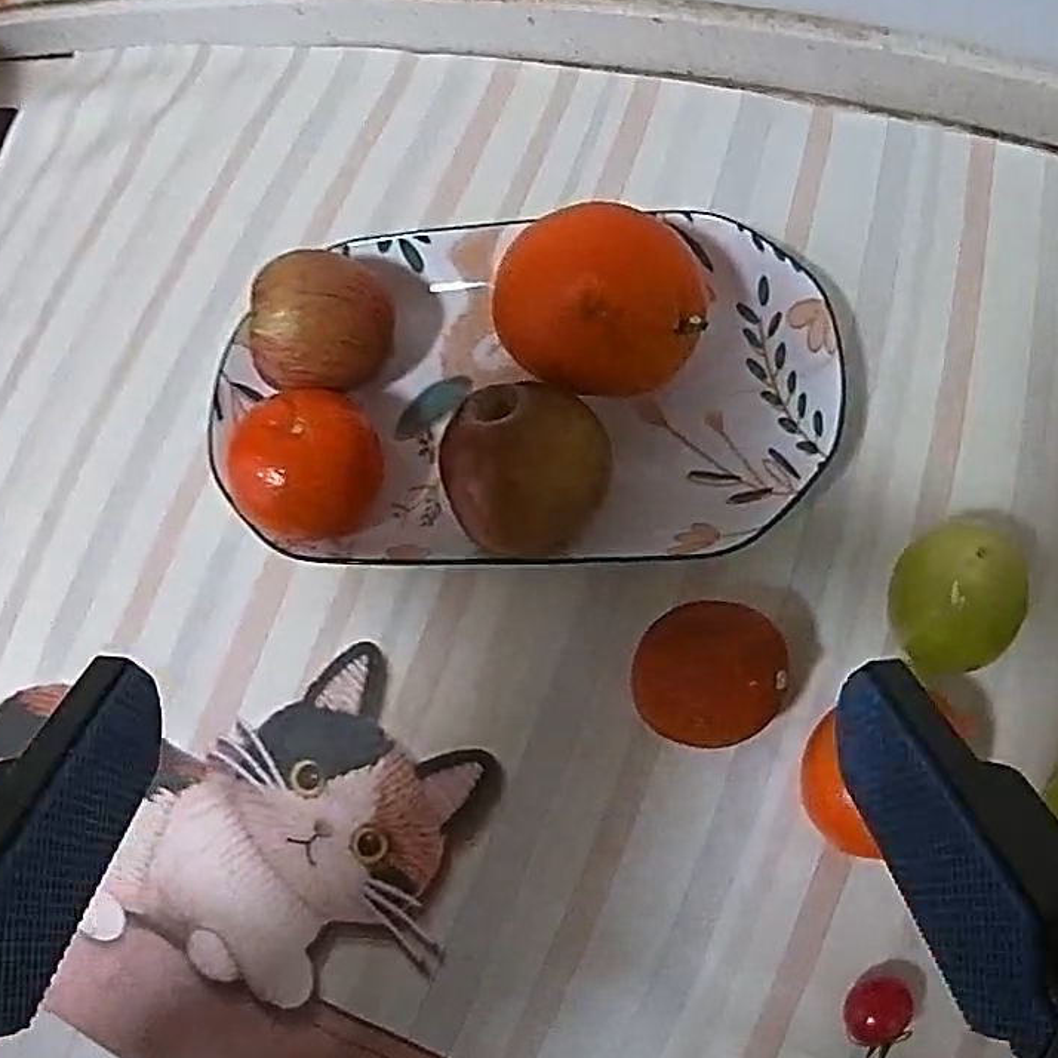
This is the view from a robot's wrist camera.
- Find the distance between the tiny cherry tomato and the camera. (Unit: inches)
- Estimated at 10.1 inches.
- How wide does the dark mandarin measure in inches?
- 2.3 inches
- Does the plate or the green fruit sit farther from the camera?
- I'd go with the plate.
